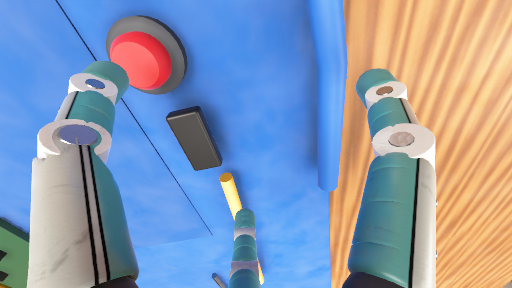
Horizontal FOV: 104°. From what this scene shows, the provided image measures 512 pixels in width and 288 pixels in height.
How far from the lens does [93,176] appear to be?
0.057m

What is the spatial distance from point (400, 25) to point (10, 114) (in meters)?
0.324

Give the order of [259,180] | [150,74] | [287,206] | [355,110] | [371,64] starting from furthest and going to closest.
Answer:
1. [287,206]
2. [259,180]
3. [355,110]
4. [371,64]
5. [150,74]

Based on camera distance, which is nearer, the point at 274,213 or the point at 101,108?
the point at 101,108

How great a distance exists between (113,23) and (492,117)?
0.350 metres

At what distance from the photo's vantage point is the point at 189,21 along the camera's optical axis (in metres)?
0.137

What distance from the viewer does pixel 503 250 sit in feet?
1.255

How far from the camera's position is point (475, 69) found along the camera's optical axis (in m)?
0.175

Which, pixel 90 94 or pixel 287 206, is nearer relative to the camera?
pixel 90 94

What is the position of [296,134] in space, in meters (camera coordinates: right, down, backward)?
(0.039, -0.009, -0.195)

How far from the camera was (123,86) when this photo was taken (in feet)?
0.331

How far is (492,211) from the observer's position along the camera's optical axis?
0.304m

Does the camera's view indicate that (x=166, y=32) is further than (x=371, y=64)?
No

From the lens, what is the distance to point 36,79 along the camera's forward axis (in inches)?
6.03

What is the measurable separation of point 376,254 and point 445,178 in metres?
0.298

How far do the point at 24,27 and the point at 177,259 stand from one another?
0.334m

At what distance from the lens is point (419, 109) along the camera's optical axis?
19.6 cm

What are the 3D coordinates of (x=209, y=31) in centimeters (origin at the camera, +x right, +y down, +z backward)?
(-3.3, -7.9, -14.1)

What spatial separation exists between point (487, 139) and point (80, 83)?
35.6cm

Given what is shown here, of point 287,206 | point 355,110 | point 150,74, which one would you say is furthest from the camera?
point 287,206

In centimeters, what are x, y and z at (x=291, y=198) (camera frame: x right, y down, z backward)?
(4.5, 6.8, -25.1)

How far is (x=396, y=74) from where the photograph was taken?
174mm

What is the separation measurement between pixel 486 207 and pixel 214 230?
403mm
